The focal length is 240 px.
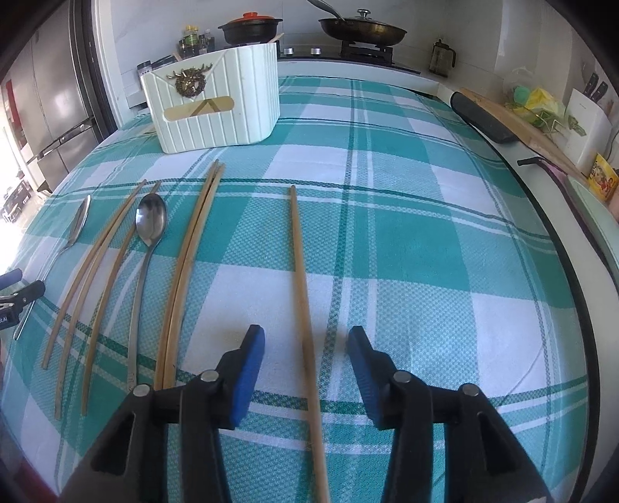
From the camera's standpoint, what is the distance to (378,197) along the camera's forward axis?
19.4 centimetres

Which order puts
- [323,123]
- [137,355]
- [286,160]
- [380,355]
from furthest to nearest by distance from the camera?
1. [323,123]
2. [286,160]
3. [137,355]
4. [380,355]

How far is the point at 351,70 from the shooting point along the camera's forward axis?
465mm

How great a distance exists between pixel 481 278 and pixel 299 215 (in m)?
0.151

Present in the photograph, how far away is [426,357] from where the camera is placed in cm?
11.7

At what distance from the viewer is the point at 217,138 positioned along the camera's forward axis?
9.66 inches

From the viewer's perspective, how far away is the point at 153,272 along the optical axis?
151 mm

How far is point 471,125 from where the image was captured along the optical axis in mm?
341

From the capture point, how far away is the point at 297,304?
0.139m

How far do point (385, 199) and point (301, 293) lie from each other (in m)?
0.116

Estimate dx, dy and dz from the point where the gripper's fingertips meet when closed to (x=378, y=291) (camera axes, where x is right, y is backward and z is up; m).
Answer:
(0.045, -0.014, 0.022)

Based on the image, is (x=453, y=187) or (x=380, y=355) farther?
(x=453, y=187)

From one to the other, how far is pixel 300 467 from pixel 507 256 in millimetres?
227

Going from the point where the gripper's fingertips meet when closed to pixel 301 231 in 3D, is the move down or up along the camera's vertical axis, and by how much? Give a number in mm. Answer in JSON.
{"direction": "up", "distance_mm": 63}

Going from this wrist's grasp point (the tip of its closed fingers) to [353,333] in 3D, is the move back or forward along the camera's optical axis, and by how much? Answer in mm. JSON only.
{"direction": "back", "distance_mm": 20}

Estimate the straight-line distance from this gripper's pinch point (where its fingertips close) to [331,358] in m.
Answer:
0.020

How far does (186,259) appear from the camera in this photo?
15.3 centimetres

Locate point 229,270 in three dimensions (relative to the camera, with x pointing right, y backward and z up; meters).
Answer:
(-0.050, -0.153, -0.002)

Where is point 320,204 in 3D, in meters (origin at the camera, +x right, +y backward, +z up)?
(0.012, -0.188, 0.051)

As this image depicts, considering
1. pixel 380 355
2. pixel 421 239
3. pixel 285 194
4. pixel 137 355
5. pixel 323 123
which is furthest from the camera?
pixel 323 123

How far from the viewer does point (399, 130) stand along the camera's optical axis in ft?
0.952

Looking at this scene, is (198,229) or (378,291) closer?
(378,291)

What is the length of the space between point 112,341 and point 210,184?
0.165 metres

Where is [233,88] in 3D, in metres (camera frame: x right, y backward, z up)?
(-0.076, -0.193, 0.191)

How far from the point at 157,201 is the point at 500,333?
282 mm

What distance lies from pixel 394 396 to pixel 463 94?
24.16 inches

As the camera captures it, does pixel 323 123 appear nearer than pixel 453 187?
No
